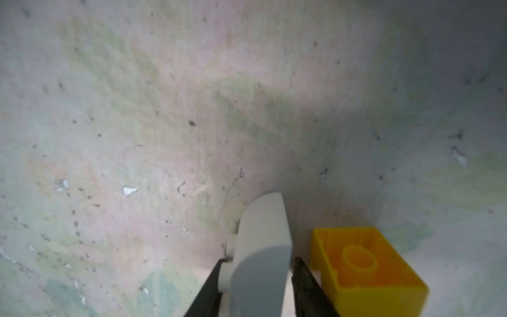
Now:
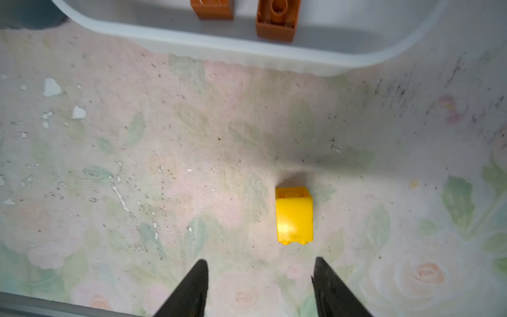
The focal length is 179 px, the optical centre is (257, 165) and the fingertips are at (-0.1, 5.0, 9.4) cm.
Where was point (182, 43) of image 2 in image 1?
out of view
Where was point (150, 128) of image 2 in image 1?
[10, 91]
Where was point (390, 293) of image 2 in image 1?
out of view
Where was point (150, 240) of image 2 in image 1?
[72, 305]
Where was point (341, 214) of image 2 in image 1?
[430, 271]
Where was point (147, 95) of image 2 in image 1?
out of view
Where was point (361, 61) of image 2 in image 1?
out of view
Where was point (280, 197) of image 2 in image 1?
[345, 284]
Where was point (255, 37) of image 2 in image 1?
out of view
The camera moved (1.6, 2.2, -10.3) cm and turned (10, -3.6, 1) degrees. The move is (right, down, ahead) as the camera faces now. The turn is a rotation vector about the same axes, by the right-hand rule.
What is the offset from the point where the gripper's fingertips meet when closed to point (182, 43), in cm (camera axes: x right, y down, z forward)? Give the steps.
In image 1: out of view, so can't triangulate
Depth ≈ 10.8 cm
Right of the camera ≈ -4.6 cm
Down from the camera ≈ -6.9 cm
From the fingertips = (right, down, depth) − fingertips = (-4.6, -6.9, 10.8) − (-0.1, 5.0, 9.4) = (-4.5, -11.9, 1.4) cm
If I closed now, would that point be between the fingertips? no
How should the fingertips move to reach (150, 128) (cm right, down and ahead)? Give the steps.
In image 1: (10, 91)
Lens distortion: small
Without the rotation = (10, 91) rotated by (-10, 3.6, -1) degrees = (50, 133)
Shift in x = 50 − 150 = -100 px
Pixels from centre = 50 − 257 = -207 px
Depth = (focal length × move right − pixels from centre × move ahead) ÷ shift = (179 × 1.6 − (-207) × (-10.3)) ÷ (-100) = (286.4 − 2132.1) ÷ (-100) = -1845.7 ÷ (-100) = 18.5 cm
Right of the camera ≈ -11.2 cm
Down from the camera ≈ -3.6 cm
From the fingertips = (right, down, depth) − fingertips = (-11.2, -3.6, 18.5) − (-0.1, 5.0, 9.4) = (-11.1, -8.6, 9.1) cm
If I closed now, would that point be between the fingertips? no
